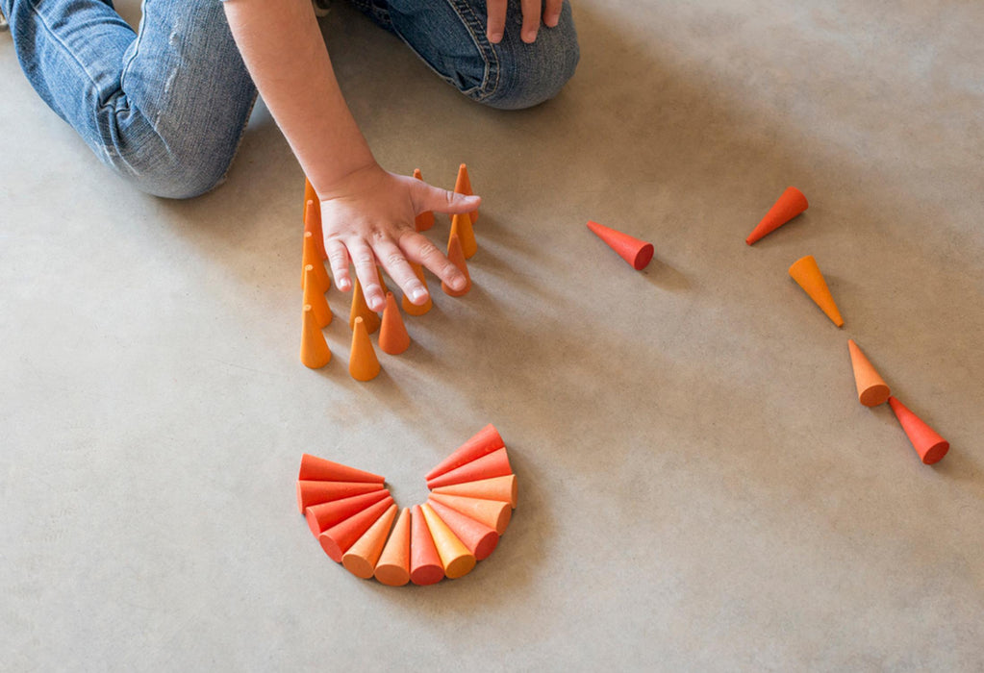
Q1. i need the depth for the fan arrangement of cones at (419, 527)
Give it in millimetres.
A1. 791 mm.

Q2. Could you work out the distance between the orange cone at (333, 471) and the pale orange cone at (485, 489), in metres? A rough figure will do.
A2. 0.09 m.

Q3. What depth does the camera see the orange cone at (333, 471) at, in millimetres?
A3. 809 mm.

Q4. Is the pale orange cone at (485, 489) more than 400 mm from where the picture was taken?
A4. Yes.

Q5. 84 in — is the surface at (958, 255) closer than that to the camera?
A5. Yes.

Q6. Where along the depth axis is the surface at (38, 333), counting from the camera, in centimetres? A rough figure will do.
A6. 89 cm.

